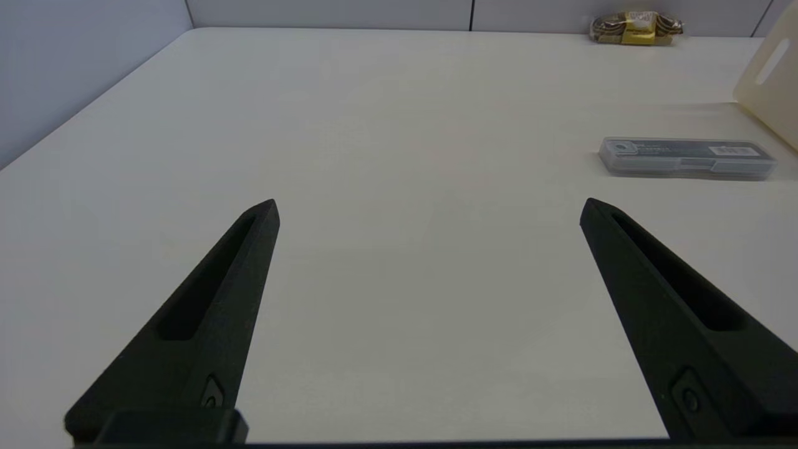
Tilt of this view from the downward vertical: 49°
